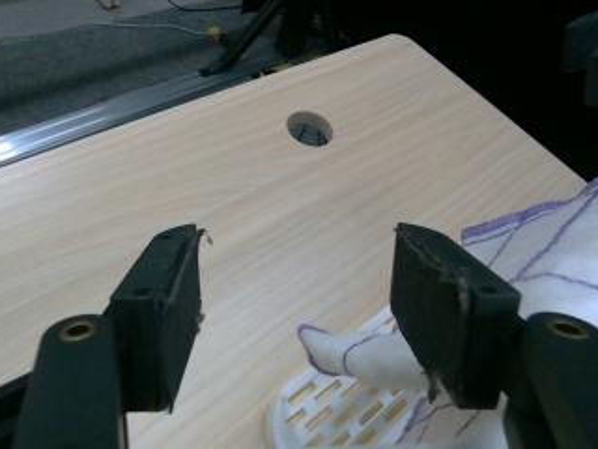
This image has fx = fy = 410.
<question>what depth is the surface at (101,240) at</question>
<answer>The camera is 29.0 cm from the surface at (101,240).</answer>
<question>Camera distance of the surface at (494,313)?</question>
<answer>The surface at (494,313) sits about 7.1 cm away.</answer>
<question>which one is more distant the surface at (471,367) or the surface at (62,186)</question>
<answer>It would be the surface at (62,186).</answer>
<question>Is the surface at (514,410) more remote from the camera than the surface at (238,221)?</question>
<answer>nope</answer>
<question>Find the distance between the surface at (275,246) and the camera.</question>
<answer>I'd estimate 33.1 cm.</answer>
